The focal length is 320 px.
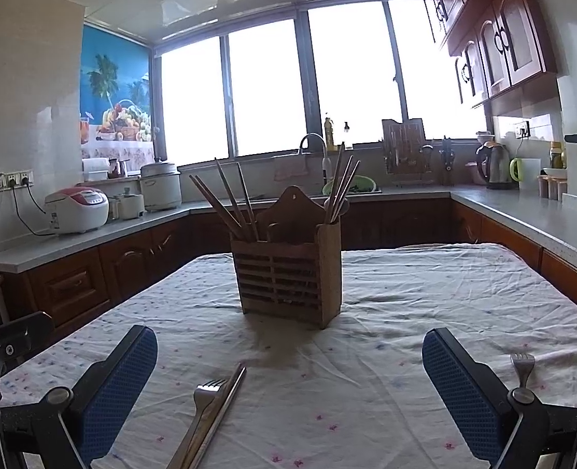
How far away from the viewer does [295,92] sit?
225.2 centimetres

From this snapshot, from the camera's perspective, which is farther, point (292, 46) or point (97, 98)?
point (292, 46)

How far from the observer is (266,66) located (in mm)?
2261

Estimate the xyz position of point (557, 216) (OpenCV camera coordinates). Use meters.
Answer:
(0.736, -0.050, 0.645)

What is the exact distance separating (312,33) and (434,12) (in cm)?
97.0

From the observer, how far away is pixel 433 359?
0.317ft

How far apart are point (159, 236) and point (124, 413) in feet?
5.203

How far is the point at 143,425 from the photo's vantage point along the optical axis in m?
0.237

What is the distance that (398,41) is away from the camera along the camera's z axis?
6.414 feet

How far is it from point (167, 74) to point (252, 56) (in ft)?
2.705

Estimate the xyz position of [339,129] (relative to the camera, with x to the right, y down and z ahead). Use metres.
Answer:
(0.350, -0.715, 2.079)

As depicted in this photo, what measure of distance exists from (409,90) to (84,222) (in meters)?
2.195

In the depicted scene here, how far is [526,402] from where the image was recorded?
0.057 m

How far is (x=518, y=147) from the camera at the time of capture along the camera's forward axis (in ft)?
4.916

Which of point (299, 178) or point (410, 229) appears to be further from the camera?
point (299, 178)

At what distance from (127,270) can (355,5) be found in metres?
2.386

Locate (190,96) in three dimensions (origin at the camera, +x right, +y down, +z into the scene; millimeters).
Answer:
(-840, -1180, 2458)

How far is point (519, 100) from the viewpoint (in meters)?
1.235

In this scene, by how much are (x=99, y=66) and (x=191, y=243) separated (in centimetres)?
150.7

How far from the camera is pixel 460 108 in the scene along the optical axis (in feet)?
5.944

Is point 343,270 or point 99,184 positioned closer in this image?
point 343,270

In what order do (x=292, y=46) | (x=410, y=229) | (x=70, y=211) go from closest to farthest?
(x=70, y=211) < (x=410, y=229) < (x=292, y=46)

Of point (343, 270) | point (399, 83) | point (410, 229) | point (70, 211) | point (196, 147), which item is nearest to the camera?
point (343, 270)
